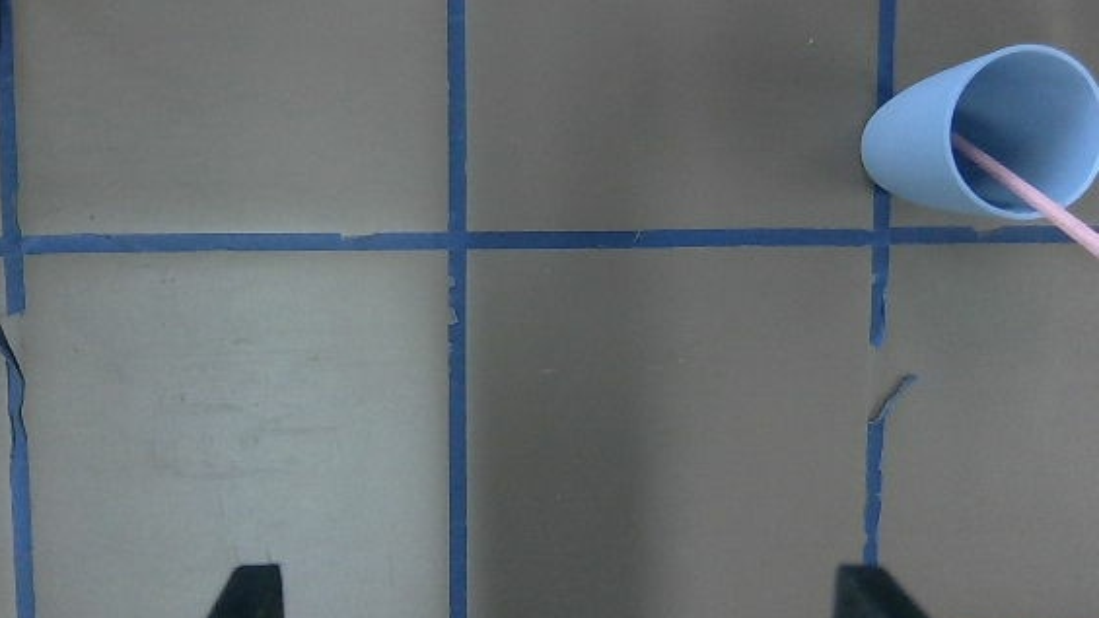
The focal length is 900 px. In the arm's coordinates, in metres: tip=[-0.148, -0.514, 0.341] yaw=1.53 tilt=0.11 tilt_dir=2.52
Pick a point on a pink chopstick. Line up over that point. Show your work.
Pink chopstick: pixel (996, 171)
Going straight down, the gripper lands at: (472, 354)
Offset right in the image ≈ 0.258 m
Offset up in the image ≈ 0.093 m
Image right, in the arm's axes = (cos(yaw), sin(yaw)) = (cos(1.53), sin(1.53)) = (0.041, 0.999)
Image up, in the arm's axes = (-sin(yaw), cos(yaw)) = (-0.999, 0.041)
Move = offset right × image right + offset up × image up = 0.258 × (0.041, 0.999) + 0.093 × (-0.999, 0.041) = (-0.082, 0.262) m
Target = tip + move = (-0.148, -0.514) + (-0.082, 0.262) = (-0.230, -0.252) m
Length of the move = √((-0.082)² + 0.262²) = 0.275 m
Lined up already (within 0.02 m)? 0.275 ≥ 0.02, so no
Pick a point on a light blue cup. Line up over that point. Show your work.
Light blue cup: pixel (1024, 100)
Going straight down, the gripper lands at: (472, 354)
Offset right in the image ≈ 0.276 m
Offset up in the image ≈ 0.129 m
Image right, in the arm's axes = (cos(yaw), sin(yaw)) = (cos(1.53), sin(1.53)) = (0.041, 0.999)
Image up, in the arm's axes = (-sin(yaw), cos(yaw)) = (-0.999, 0.041)
Move = offset right × image right + offset up × image up = 0.276 × (0.041, 0.999) + 0.129 × (-0.999, 0.041) = (-0.118, 0.281) m
Target = tip + move = (-0.148, -0.514) + (-0.118, 0.281) = (-0.266, -0.233) m
Length of the move = √((-0.118)² + 0.281²) = 0.305 m
Lined up already (within 0.02 m)? 0.305 ≥ 0.02, so no
